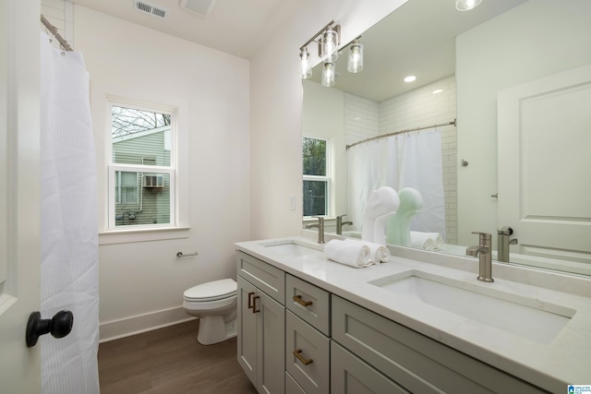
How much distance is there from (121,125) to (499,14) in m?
2.66

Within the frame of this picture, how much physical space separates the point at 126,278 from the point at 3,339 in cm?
201

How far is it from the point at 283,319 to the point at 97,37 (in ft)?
8.37

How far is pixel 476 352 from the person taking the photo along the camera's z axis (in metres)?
0.50

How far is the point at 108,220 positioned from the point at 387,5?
2.52 m

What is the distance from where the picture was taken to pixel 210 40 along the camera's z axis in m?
2.39

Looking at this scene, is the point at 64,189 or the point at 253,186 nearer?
the point at 64,189

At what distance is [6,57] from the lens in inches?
17.8

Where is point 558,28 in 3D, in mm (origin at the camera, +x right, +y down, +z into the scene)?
(849, -546, 810)

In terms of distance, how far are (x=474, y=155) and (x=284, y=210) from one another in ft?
4.70

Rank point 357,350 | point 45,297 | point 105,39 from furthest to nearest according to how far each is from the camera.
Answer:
point 105,39
point 45,297
point 357,350

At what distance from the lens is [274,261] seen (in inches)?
46.9

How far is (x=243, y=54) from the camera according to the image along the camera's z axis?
2.64 metres

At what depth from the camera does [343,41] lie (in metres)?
1.57

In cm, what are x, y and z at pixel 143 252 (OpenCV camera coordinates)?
(-133, 49, 220)

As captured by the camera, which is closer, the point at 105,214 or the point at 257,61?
the point at 105,214

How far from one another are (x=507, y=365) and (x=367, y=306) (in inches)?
12.7

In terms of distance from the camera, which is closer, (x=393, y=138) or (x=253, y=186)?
(x=393, y=138)

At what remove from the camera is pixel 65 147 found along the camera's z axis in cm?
116

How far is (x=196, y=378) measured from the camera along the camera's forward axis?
5.28ft

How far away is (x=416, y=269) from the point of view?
40.5 inches

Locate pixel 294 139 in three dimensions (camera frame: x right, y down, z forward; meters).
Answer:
(-0.01, -0.47, 2.05)

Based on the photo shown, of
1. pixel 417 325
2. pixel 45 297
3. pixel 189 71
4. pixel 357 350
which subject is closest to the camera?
pixel 417 325
